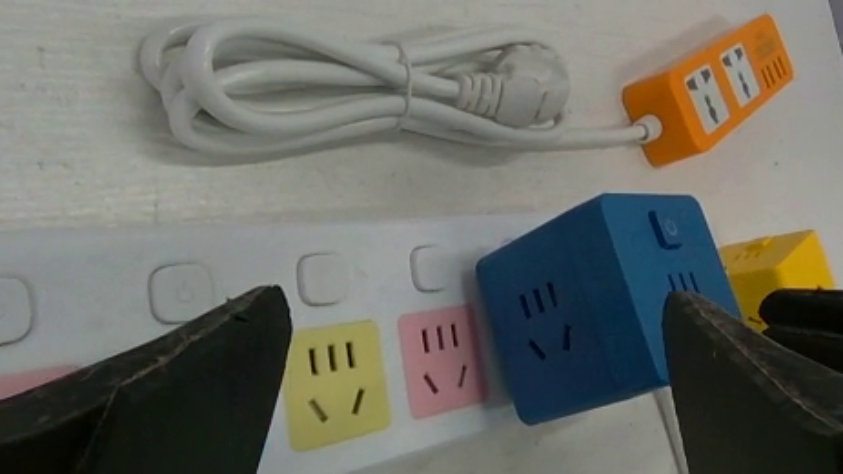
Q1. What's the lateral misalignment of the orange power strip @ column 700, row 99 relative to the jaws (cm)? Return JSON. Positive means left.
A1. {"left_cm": -11.4}

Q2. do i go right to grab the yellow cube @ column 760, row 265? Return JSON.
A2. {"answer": true}

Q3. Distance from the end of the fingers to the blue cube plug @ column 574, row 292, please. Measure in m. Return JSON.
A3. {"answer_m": 0.074}

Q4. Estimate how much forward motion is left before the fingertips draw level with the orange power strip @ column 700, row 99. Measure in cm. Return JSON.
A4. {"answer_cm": 22.0}

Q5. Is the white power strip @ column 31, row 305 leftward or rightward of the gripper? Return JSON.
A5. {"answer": "left"}

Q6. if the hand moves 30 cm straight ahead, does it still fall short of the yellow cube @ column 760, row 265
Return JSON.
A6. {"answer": false}

